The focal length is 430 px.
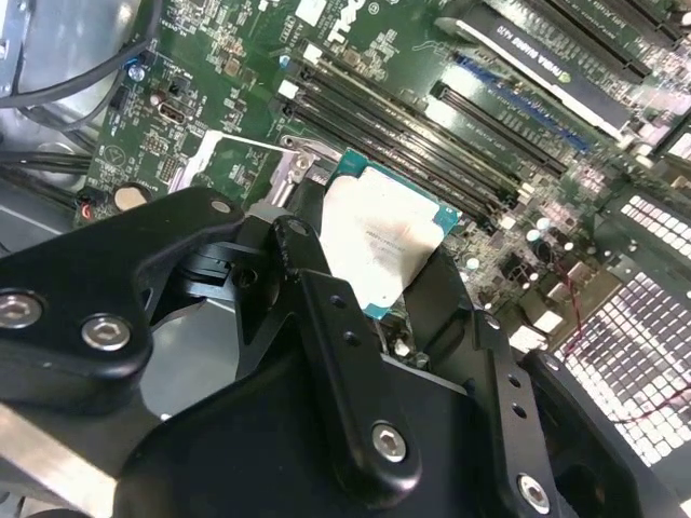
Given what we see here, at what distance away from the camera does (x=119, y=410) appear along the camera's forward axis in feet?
0.20

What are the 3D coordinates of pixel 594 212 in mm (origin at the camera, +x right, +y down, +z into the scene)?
(161, -29, 272)

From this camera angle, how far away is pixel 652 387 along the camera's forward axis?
0.698 ft

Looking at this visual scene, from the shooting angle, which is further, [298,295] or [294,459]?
[298,295]

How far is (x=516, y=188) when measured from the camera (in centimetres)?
24.6

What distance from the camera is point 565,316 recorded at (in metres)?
0.28

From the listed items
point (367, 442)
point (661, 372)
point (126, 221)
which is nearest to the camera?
point (367, 442)

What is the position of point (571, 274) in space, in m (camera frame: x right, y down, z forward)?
(0.149, 0.012, 0.277)

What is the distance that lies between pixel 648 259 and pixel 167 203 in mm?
261

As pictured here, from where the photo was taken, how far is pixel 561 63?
0.16 metres

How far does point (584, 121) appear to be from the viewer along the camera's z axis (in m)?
0.18

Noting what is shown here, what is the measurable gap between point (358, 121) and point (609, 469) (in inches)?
7.88

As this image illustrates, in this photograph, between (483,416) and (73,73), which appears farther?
(73,73)

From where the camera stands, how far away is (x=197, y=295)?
0.332 ft

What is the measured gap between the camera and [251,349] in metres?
0.10

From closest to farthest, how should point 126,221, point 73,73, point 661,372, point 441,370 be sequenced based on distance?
point 126,221 → point 441,370 → point 661,372 → point 73,73

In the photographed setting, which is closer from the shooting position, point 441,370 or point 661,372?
point 441,370

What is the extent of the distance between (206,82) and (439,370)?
199mm

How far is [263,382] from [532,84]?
0.516ft

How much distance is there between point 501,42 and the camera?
160mm

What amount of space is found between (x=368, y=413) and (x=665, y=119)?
0.28 m

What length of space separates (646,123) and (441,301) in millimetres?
202

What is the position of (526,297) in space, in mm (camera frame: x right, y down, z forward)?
(127, 28, 297)
